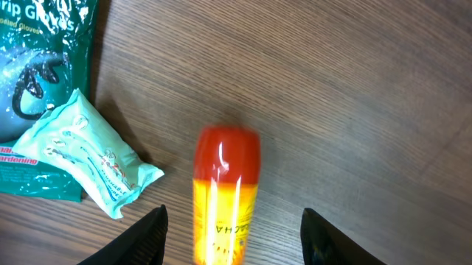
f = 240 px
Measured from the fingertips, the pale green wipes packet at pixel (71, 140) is 18 centimeters away.
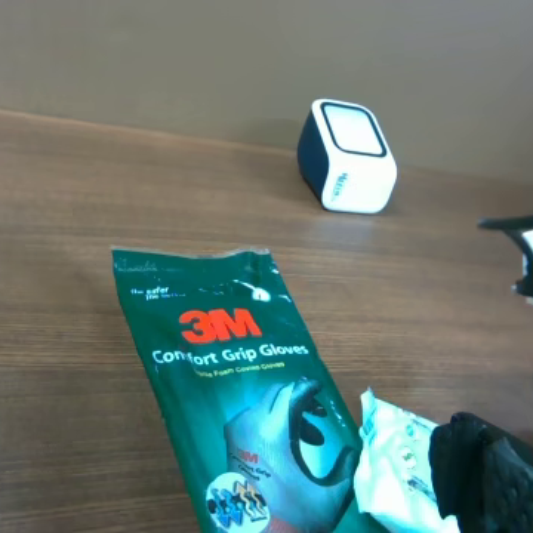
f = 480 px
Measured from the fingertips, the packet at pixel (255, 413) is 20 centimeters away.
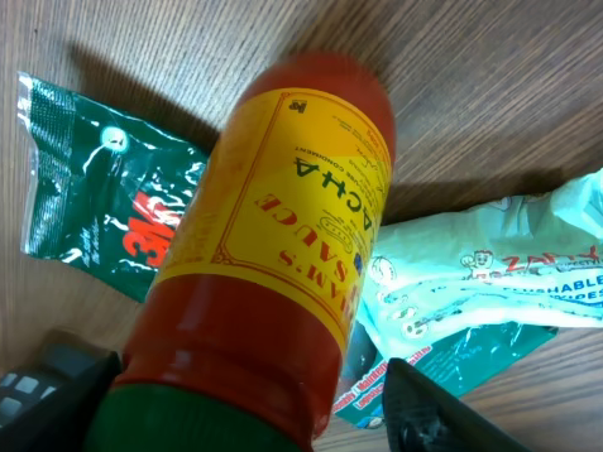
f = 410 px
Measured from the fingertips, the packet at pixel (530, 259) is 12 centimeters away.
